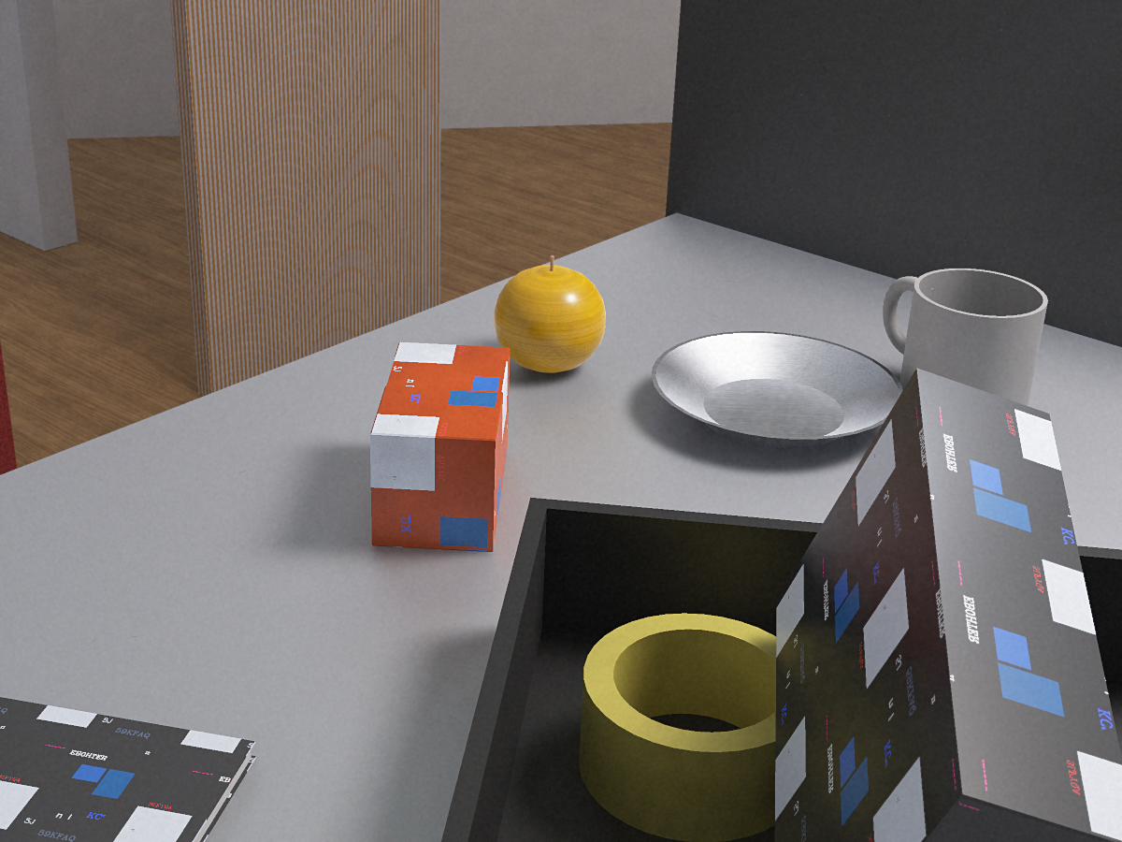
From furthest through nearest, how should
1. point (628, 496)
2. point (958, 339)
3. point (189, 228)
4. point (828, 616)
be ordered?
point (189, 228), point (958, 339), point (628, 496), point (828, 616)

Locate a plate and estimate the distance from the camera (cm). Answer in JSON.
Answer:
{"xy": [776, 387], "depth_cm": 107.9}

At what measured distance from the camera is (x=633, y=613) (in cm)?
80.0

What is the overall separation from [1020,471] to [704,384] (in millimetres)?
476

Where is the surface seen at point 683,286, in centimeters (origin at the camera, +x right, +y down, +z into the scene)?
(9.6, -10.6, 124.9)

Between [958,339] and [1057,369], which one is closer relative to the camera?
[958,339]

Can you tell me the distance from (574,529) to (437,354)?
205 mm

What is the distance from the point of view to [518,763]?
716mm

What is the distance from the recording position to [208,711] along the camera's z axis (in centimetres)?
74.6

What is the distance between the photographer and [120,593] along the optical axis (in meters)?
0.832

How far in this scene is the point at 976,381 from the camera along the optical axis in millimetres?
1024

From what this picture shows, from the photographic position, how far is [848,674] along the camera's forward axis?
23.61 inches

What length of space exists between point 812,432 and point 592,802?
392 mm

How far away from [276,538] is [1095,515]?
1.580 feet

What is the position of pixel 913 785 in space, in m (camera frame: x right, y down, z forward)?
(0.113, 0.116, 0.507)

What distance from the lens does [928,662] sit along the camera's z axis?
0.527 m

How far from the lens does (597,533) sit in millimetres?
782

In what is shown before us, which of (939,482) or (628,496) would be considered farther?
(628,496)
